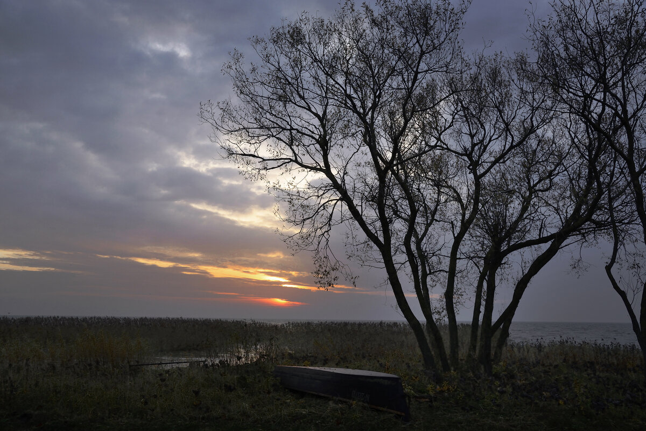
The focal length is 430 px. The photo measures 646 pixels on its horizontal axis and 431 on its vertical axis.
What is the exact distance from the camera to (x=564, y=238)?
43.7 feet

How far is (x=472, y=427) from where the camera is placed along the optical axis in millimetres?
8594

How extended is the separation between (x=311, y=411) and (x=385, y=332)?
68.2 ft

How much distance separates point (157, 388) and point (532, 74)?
47.4ft

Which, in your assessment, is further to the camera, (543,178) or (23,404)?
(543,178)

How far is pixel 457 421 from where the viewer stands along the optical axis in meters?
9.00

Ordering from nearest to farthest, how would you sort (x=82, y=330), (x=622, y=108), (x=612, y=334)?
(x=622, y=108), (x=82, y=330), (x=612, y=334)

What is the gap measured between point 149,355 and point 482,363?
12801mm

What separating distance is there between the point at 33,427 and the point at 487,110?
15.1 m

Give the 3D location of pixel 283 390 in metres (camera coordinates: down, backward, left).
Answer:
(4.43, -10.78, 0.98)

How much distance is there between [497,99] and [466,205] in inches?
149

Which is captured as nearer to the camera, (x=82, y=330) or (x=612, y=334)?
(x=82, y=330)

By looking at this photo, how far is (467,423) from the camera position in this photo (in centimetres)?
886

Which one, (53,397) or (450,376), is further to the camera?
(450,376)

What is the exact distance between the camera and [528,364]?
15.7 metres

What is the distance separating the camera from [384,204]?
1288 centimetres

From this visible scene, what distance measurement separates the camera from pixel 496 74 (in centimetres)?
1480

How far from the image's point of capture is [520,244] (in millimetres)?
13914

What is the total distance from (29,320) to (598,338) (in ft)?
190

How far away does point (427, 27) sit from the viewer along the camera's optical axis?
12414 mm

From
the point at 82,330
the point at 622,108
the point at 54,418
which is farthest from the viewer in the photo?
the point at 82,330

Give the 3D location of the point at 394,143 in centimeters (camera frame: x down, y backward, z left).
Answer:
(-211, -1248, -210)

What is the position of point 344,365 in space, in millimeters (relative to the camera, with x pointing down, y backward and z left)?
(5058, -14391, -716)
